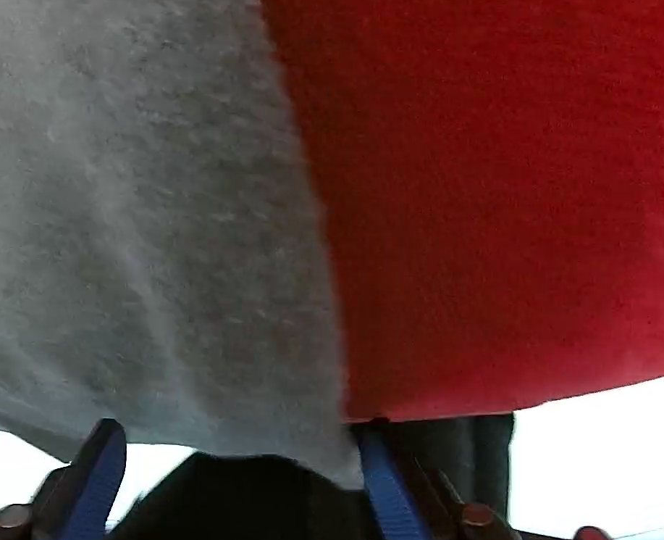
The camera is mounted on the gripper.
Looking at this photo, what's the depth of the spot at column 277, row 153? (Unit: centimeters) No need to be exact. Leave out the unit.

7

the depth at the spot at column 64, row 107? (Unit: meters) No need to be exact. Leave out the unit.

0.06

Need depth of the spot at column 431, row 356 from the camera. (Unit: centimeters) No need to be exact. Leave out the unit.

9

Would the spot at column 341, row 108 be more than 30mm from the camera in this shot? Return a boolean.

True

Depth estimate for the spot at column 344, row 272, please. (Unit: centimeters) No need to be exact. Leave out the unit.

8

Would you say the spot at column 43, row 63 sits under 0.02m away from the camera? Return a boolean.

False

